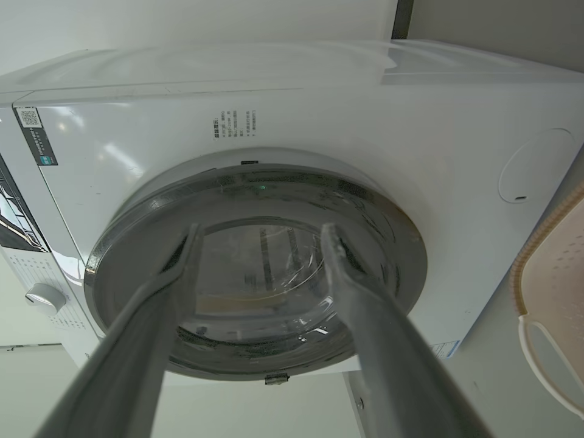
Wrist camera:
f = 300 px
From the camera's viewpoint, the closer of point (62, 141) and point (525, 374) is point (62, 141).
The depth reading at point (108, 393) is 5 cm.
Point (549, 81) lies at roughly 39 cm from the camera.
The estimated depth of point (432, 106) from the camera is 37 cm.
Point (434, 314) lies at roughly 64 cm from the camera.
